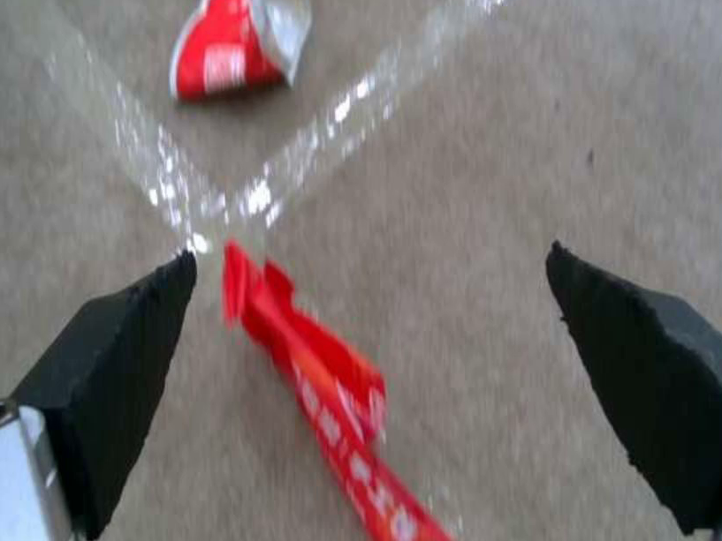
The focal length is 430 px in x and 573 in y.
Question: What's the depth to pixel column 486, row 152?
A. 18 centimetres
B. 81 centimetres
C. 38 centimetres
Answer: C

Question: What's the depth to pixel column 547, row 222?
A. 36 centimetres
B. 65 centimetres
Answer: A

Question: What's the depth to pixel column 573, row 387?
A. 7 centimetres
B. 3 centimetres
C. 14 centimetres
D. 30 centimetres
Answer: D

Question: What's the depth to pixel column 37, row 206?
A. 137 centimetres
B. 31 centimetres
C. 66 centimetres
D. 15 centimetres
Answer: B

